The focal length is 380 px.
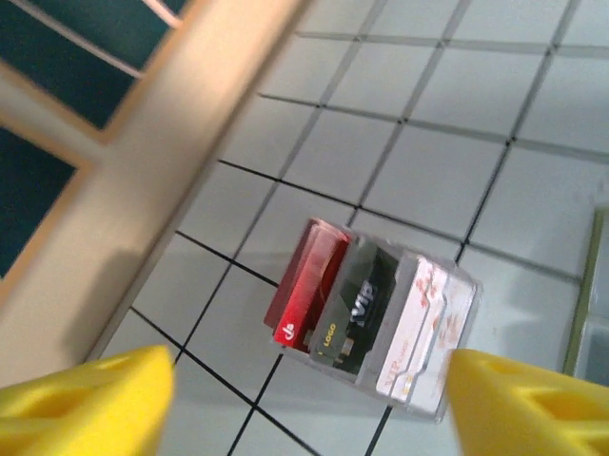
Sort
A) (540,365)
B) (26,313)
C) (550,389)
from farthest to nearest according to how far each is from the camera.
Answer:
(26,313), (540,365), (550,389)

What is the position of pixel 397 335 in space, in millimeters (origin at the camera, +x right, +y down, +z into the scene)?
(62, 69, 246)

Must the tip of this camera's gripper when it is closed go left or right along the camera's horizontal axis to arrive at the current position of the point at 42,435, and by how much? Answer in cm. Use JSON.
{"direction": "left", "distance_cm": 4.1}

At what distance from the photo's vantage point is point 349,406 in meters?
0.29

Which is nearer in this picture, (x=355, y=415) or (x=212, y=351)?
(x=355, y=415)

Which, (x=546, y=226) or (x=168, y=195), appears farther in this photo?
(x=168, y=195)

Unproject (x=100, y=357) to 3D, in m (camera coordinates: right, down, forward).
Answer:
(-0.225, 0.142, 0.414)

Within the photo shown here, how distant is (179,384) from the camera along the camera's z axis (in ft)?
1.19

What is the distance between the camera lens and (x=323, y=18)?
48.3 centimetres

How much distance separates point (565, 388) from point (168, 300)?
39.1 cm

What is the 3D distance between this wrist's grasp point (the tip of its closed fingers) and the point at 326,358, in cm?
16.9

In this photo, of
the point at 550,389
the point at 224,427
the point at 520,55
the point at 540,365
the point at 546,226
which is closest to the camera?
the point at 550,389

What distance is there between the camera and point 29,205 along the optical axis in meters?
0.35

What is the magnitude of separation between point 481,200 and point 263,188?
0.714ft

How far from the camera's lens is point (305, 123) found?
1.394 ft

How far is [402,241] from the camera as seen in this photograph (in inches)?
12.78

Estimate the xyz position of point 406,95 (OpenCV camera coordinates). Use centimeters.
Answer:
(10.6, -13.7, 38.2)

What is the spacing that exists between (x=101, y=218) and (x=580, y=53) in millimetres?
489

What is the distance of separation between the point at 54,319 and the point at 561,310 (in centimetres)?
47.2

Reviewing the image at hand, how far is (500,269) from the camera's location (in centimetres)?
28.4

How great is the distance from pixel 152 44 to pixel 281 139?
0.546 feet

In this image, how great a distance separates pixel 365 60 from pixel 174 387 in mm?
401

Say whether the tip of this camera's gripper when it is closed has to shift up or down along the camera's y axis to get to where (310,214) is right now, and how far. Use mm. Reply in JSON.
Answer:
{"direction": "up", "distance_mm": 50}

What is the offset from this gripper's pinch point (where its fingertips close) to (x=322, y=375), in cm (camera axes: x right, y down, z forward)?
(1.5, 8.6, 21.5)

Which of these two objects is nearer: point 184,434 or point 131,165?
point 184,434

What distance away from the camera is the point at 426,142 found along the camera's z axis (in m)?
0.35

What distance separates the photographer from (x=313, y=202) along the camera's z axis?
378mm
